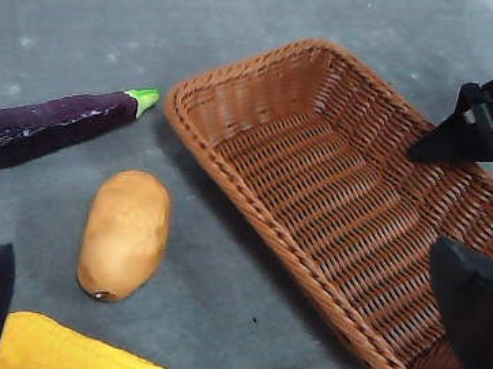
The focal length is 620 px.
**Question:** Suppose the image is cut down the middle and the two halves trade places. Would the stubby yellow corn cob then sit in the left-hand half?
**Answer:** no

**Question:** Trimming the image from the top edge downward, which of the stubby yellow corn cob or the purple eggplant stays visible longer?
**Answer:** the stubby yellow corn cob

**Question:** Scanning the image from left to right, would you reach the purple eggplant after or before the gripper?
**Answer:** before

